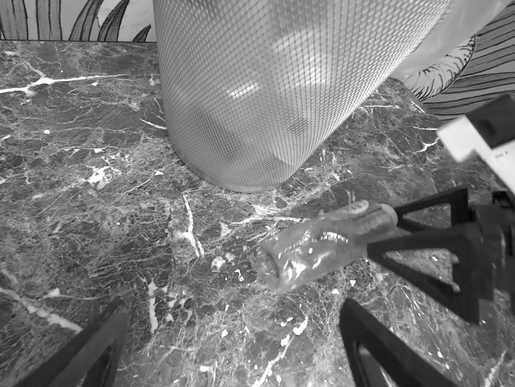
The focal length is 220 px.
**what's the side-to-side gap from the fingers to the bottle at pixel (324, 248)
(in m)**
0.091 right

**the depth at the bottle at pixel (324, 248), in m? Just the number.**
0.208

